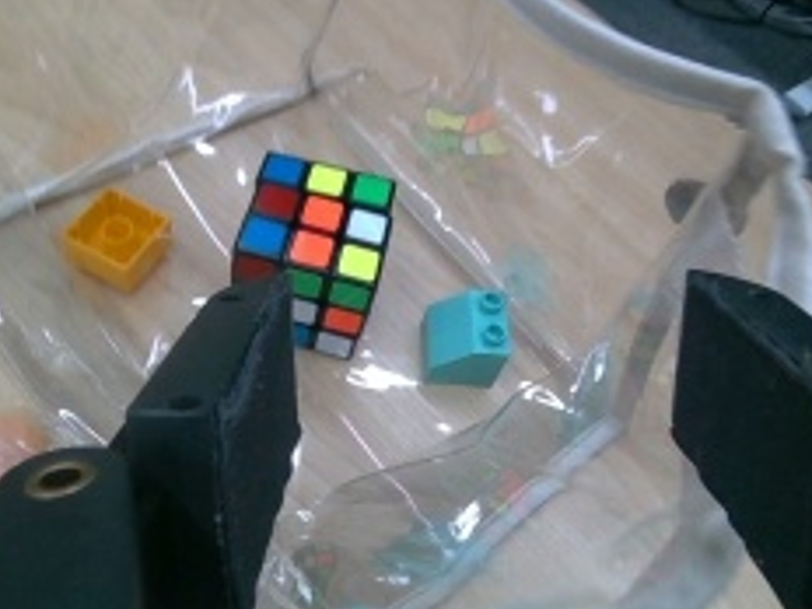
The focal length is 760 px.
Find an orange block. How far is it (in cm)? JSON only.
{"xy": [117, 239], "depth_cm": 32.0}
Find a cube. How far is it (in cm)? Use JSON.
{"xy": [316, 222], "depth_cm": 29.5}
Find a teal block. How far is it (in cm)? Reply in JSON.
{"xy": [467, 320], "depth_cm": 32.0}
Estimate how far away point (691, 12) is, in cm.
175.5
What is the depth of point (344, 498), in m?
0.292
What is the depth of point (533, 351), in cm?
35.1
